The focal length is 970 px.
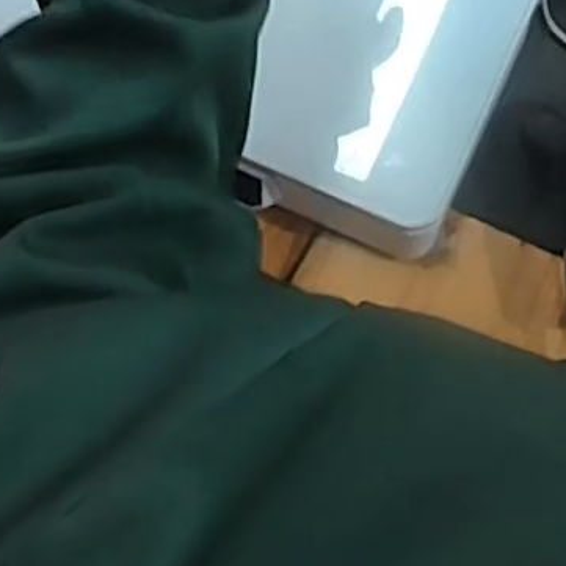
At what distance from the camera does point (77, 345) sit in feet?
0.923

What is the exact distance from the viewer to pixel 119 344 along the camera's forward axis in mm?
284

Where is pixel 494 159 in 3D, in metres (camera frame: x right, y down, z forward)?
(0.145, -0.085, 0.649)

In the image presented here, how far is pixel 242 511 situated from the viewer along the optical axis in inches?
9.97

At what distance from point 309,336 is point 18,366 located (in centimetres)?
8.5

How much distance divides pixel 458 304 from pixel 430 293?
0.067ft

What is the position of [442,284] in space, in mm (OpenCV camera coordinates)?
(108, 1, 649)

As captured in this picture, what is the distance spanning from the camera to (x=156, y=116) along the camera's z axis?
36.5 cm

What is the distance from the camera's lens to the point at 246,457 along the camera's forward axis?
0.263 meters

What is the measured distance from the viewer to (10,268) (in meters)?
0.333

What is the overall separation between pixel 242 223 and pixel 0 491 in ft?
0.672

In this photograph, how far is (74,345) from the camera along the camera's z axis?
0.281 metres

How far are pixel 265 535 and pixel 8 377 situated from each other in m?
0.082

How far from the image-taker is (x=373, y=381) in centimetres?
30.2

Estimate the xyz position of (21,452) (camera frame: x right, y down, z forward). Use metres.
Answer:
(-0.067, 0.043, 0.261)

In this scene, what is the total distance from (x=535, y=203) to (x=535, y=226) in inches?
0.64

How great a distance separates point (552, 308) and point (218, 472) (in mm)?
434

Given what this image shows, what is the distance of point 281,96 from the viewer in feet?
1.992
